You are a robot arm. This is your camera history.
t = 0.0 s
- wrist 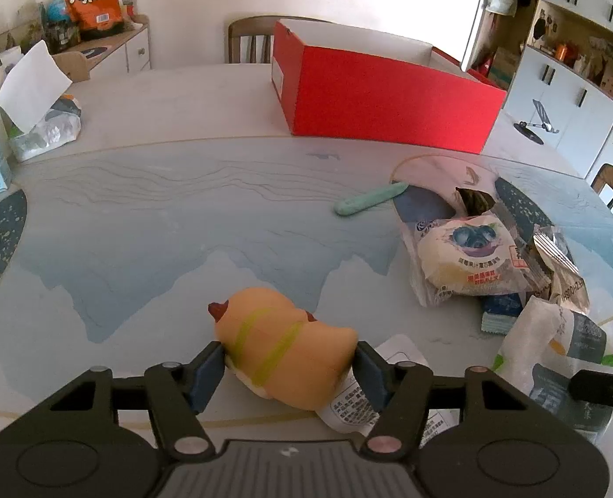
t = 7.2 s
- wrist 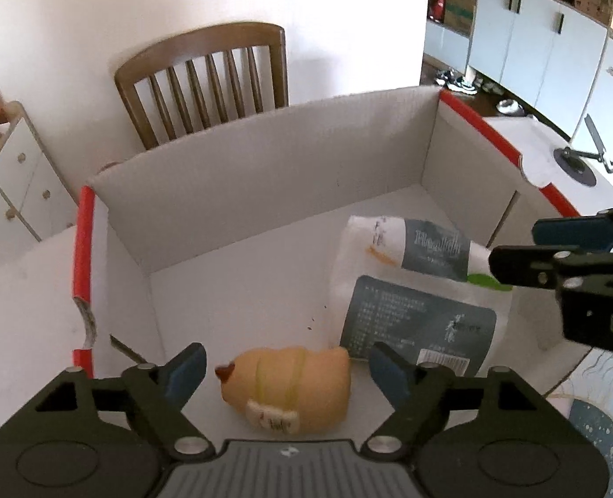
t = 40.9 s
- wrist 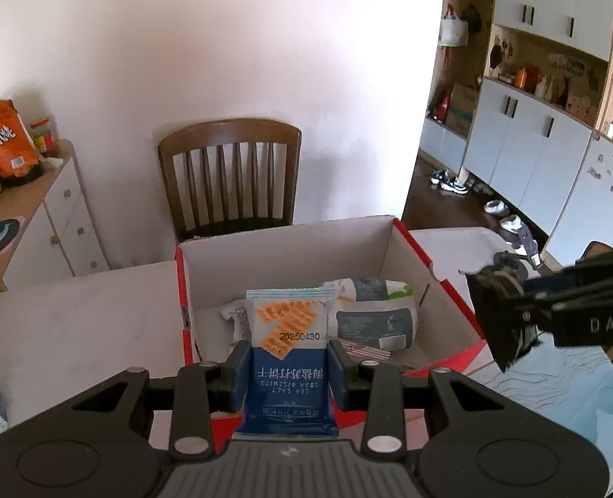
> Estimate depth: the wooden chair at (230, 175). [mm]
1084 millimeters
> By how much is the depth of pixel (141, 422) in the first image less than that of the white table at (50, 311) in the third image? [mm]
234 millimeters
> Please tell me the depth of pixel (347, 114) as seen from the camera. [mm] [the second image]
221 millimeters
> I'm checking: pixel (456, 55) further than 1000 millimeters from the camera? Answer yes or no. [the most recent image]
yes
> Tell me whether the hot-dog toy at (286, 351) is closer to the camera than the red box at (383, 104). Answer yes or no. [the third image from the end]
yes
